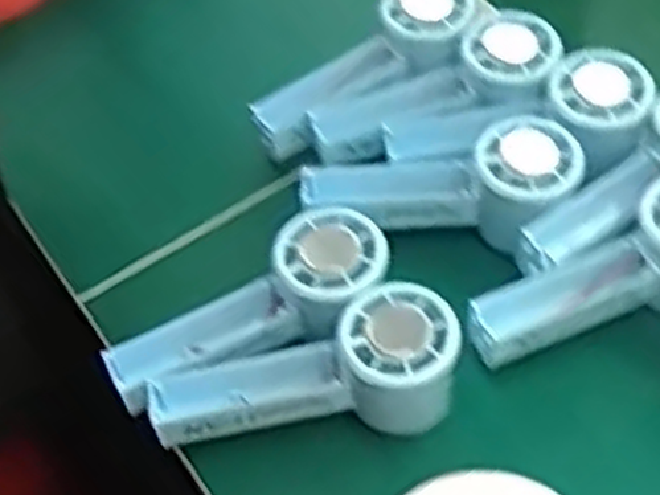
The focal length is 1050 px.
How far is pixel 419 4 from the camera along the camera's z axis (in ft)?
2.131

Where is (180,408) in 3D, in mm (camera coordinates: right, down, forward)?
(-74, 79, 521)

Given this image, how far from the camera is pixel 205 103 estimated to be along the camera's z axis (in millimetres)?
1184

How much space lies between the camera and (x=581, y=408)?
547 millimetres

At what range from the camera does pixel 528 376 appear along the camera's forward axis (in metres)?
0.552

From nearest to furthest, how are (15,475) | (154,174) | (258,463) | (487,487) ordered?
(487,487) → (258,463) → (15,475) → (154,174)

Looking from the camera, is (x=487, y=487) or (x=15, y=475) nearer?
(x=487, y=487)

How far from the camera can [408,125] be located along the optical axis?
2.038ft

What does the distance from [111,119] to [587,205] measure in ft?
2.230

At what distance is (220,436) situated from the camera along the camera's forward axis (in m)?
0.522

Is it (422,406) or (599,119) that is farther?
(599,119)

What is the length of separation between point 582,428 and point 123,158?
0.746 meters

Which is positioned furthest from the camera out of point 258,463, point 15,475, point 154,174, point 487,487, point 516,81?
point 154,174

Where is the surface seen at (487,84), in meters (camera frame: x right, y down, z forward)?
(0.091, -0.095, 0.609)

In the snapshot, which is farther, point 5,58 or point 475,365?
point 5,58

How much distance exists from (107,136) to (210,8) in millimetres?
182

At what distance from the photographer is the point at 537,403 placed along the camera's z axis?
1.802ft

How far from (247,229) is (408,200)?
10.5cm

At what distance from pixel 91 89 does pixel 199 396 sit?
630 mm

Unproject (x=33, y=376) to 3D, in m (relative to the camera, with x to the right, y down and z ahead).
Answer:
(-0.210, 0.091, 0.750)

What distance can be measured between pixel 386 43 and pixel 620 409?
25.9 cm

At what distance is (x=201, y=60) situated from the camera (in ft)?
3.706

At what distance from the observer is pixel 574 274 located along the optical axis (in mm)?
541
